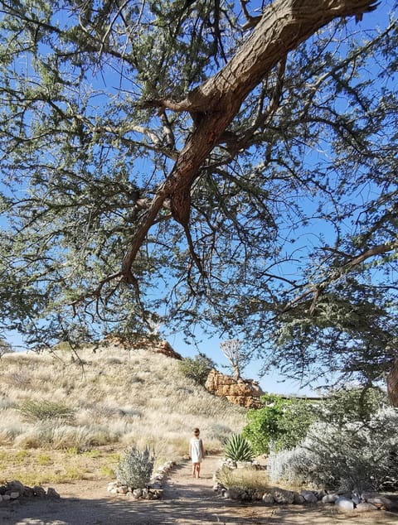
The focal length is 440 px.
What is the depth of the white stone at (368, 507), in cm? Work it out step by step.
Edges: (356, 508), (377, 507)
Real size: about 38.2 cm
Size in pixels = sqrt((377 - 356)^2 + (508 - 507)^2) = 21 px
Distance = focal length * real size / size in pixels = 440 * 38.2 / 21 = 800.4 cm
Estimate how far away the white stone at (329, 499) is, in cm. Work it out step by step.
Edges: (321, 498), (337, 498)
Real size: about 30.7 cm
Size in pixels = 337 - 321 = 16 px
Distance = focal length * real size / size in pixels = 440 * 30.7 / 16 = 844.2 cm
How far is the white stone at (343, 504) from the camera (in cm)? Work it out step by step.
Edges: (334, 503), (354, 503)
Real size: about 35.8 cm
Size in pixels = 354 - 334 = 20 px
Distance = focal length * real size / size in pixels = 440 * 35.8 / 20 = 787.6 cm
